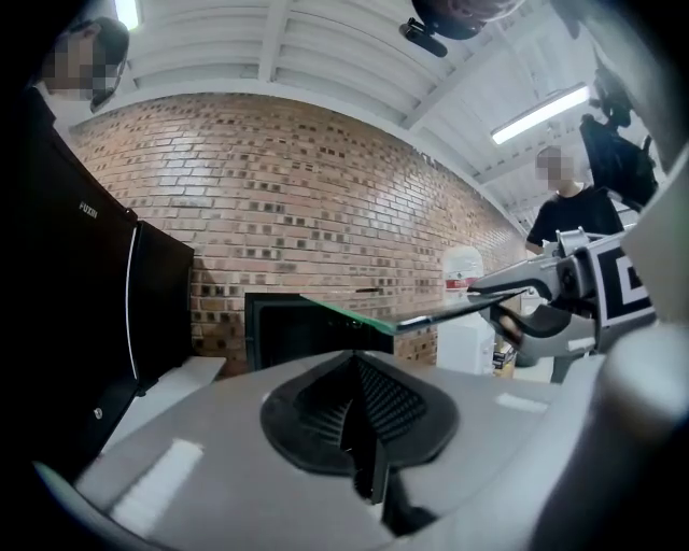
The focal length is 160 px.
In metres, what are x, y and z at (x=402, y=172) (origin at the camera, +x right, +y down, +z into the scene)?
(0.447, -0.819, 1.158)

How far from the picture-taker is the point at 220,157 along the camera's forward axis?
618 millimetres

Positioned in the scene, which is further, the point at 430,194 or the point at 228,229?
the point at 430,194

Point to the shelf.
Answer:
(377, 315)

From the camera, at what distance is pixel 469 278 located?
2.646 feet

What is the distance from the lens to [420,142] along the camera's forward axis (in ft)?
4.53

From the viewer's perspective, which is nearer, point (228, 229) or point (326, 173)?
point (228, 229)

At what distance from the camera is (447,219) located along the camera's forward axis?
4.471 ft

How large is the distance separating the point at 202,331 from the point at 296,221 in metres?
0.68

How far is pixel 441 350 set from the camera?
34.64 inches

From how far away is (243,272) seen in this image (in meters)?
0.65

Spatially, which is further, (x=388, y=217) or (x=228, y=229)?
(x=388, y=217)

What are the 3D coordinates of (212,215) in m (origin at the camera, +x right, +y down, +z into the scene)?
(-0.620, -0.268, 0.604)

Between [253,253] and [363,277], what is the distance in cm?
57.6

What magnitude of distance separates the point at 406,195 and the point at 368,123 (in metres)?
0.73

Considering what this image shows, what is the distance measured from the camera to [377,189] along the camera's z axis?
1020 mm

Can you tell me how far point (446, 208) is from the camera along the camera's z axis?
1.38m

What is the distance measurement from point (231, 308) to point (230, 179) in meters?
0.63
